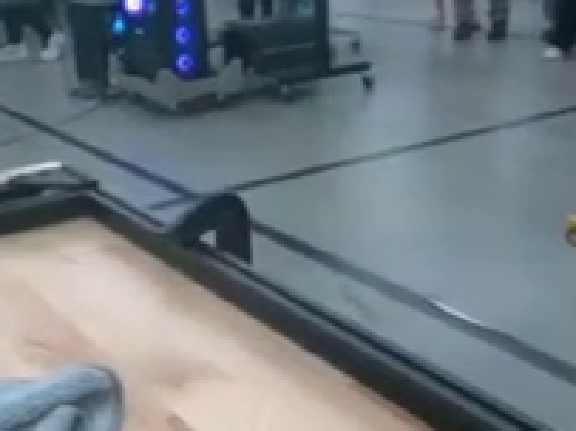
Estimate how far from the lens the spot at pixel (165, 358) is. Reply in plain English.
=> The spot at pixel (165, 358) sits about 0.52 m away.
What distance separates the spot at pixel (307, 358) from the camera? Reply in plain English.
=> Its depth is about 0.52 m.
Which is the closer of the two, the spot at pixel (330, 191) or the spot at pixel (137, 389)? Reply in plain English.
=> Should be the spot at pixel (137, 389).
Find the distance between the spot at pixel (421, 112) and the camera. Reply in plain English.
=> 4.61 m, roughly.
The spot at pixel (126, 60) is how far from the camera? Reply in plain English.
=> About 5.02 m.
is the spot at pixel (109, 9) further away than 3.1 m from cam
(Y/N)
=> Y
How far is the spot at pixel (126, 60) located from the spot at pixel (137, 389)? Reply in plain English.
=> About 4.69 m.
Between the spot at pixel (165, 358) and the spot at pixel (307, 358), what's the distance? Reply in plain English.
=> Roughly 0.08 m.
